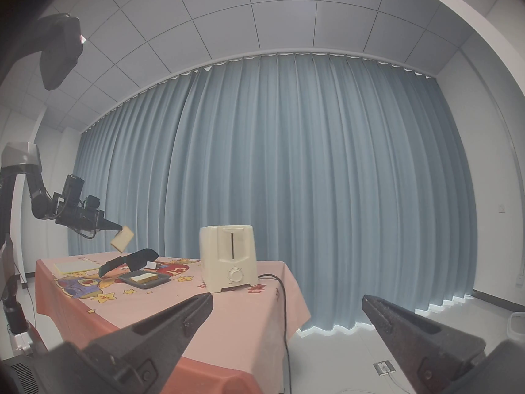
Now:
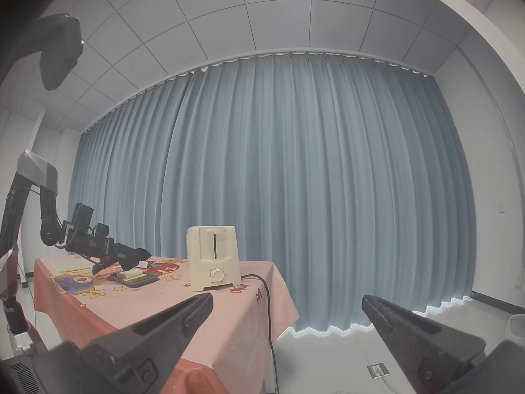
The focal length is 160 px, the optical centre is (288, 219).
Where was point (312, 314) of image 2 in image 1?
[317, 313]
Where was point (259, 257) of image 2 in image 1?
[266, 257]
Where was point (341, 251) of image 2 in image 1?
[346, 250]
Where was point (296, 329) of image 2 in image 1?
[302, 328]
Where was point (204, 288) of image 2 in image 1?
[222, 289]
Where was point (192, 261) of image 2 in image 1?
[208, 262]
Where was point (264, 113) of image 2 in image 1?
[269, 113]
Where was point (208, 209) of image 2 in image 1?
[213, 209]
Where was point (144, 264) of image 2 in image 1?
[152, 264]
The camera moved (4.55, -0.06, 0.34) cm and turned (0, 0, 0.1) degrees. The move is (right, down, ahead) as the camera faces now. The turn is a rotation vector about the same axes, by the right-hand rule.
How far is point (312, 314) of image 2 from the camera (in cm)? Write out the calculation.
In image 1: (317, 313)
Lens distortion: too large to triangulate
Estimated depth ≈ 118.5 cm
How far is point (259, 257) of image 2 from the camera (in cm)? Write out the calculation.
In image 1: (266, 257)
Lens distortion: small
With the camera's turn undone = (266, 257) rotated by (0, 0, -0.1) degrees = (266, 257)
Shift in x = 266 - 259 = 7 px, too small to triangulate
Estimated depth ≈ 122.2 cm
